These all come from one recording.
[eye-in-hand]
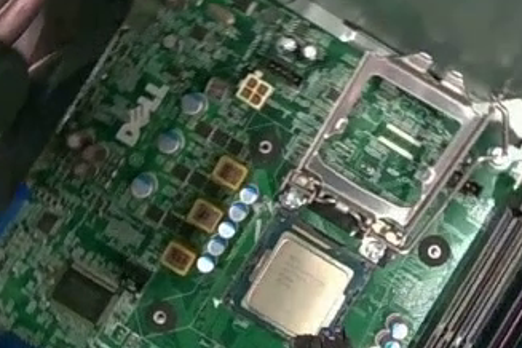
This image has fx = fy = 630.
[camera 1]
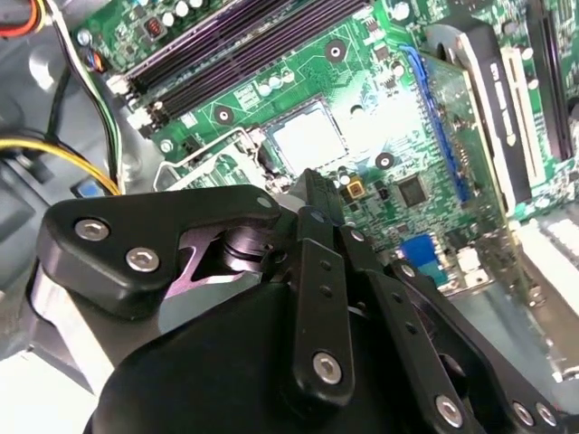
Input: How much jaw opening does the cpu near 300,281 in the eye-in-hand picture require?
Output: Roughly 0.034 meters.
